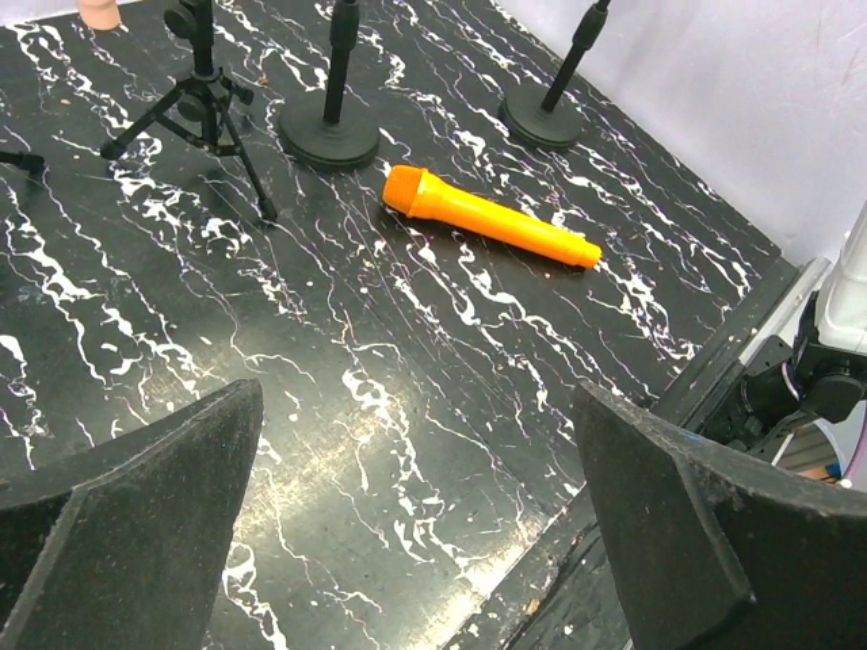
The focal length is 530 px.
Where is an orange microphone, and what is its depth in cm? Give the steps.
Position in the image: (413, 192)
Opposite edges: (388, 180), (591, 267)
Apparent size = sqrt((591 - 388)^2 + (267 - 180)^2) = 221 px
Actual size: about 23.1 cm
Depth = focal length * actual size / apparent size = 530 * 23.1 / 221 = 55.4 cm
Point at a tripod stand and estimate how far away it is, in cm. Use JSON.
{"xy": [203, 95], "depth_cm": 42.9}
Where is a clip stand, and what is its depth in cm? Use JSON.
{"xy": [332, 138], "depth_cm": 54.8}
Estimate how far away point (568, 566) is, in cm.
42.0
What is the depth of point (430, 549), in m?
0.395
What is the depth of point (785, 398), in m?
0.496
